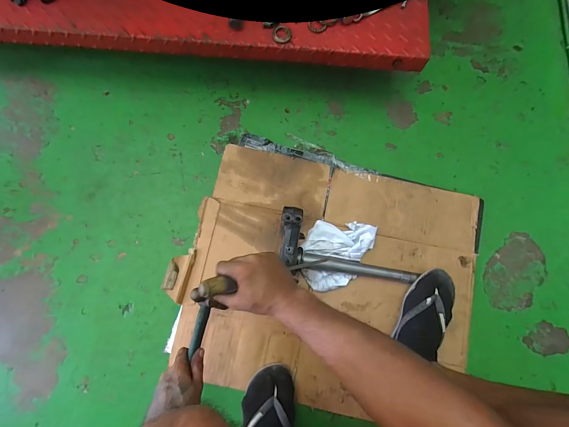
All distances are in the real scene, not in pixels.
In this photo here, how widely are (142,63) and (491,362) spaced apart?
1.14 metres

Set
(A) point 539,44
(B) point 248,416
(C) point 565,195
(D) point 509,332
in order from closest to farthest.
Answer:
1. (B) point 248,416
2. (D) point 509,332
3. (C) point 565,195
4. (A) point 539,44

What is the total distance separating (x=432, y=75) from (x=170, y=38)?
25.93 inches

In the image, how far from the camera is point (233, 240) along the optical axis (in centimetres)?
60.7

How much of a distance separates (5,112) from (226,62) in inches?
22.03

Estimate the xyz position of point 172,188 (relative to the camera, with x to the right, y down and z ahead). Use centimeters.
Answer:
(-26.6, -5.9, 63.5)

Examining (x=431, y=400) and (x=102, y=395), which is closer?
(x=431, y=400)

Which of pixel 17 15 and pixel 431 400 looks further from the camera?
pixel 17 15

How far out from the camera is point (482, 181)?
25.88 inches

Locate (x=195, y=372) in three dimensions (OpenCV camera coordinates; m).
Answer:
(-0.152, 0.270, 0.453)

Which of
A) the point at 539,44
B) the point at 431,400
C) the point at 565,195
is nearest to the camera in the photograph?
the point at 431,400

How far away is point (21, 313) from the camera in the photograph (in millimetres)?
563

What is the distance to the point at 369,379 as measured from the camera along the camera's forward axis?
290mm

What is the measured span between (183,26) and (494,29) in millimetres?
857

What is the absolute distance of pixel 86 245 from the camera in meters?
0.60

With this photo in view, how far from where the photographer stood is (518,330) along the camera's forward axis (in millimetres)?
589

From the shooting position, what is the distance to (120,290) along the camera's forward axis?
59.0 centimetres

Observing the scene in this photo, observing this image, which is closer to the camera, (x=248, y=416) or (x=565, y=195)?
(x=248, y=416)

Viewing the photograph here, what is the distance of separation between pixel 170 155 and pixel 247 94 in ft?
0.83

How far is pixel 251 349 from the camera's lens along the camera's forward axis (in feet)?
1.85

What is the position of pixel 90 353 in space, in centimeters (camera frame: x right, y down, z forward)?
(-40.8, 29.3, 55.9)

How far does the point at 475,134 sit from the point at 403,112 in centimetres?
19.0

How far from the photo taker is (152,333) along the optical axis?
56.6cm
